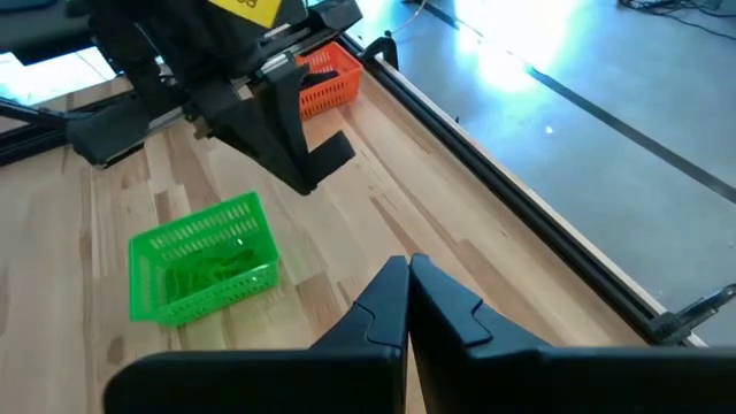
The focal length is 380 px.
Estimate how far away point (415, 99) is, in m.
0.606
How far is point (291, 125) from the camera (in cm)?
23.2
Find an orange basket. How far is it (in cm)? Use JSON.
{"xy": [328, 59], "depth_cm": 67.2}
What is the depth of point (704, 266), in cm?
128.8
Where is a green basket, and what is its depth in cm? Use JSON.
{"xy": [244, 236], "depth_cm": 46.9}
